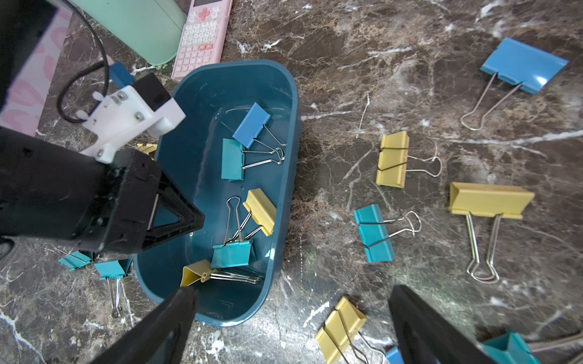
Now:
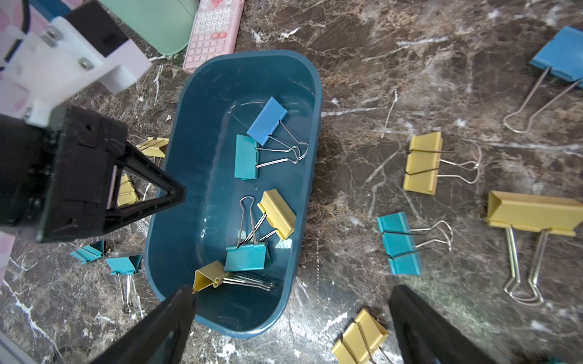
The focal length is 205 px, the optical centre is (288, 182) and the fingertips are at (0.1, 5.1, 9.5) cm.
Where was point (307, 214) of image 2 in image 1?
[290, 211]
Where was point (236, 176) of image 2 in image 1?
[223, 177]
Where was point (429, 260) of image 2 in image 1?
[401, 247]
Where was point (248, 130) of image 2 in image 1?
[233, 134]
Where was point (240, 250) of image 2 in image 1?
[226, 248]
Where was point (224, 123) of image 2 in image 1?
[211, 128]
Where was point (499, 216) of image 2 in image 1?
[459, 204]
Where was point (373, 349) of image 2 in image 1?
[352, 333]
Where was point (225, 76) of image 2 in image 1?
[211, 84]
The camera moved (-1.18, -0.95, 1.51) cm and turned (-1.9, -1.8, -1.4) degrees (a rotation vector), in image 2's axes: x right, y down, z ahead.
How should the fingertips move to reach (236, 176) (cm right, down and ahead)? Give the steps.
In image 1: (223, 177)
Lens distortion: small
Corrected for the turn = (223, 177) rotated by (1.9, 1.8, 1.4) degrees = (230, 169)
Shift in y = 169 − 176 = -7 px, too small to triangulate
Depth by eye ≈ 24.6 cm
Right of the camera = (x − centre x) × depth ÷ focal length = (236 − 288) × 24.6 ÷ 205 = -6.2 cm
Down from the camera = (y − centre y) × depth ÷ focal length = (176 − 182) × 24.6 ÷ 205 = -0.7 cm
Offset = (right, down, depth) − fingertips = (-6.2, -0.7, 24.6) − (0.1, 5.1, 9.5) = (-6.3, -5.8, 15.1) cm
Between the fingers? no
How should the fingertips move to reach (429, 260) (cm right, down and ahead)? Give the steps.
In image 1: (401, 247)
Lens distortion: small
Corrected for the turn = (401, 247) rotated by (1.9, 1.8, 1.4) degrees = (407, 244)
Shift in x = 407 − 429 = -22 px
Pixels from centre = 407 − 288 = 119 px
Depth = (focal length × move right − pixels from centre × move ahead) ÷ shift = (205 × (-1.18) − 119 × 1.51) ÷ (-22) = (-241.9 − 179.69) ÷ (-22) = -421.59 ÷ (-22) = 19.2 cm
Right of the camera ≈ 13.2 cm
Down from the camera ≈ 6.8 cm
Offset = (right, down, depth) − fingertips = (13.2, 6.8, 19.2) − (0.1, 5.1, 9.5) = (13.1, 1.7, 9.7) cm
Between the fingers? no
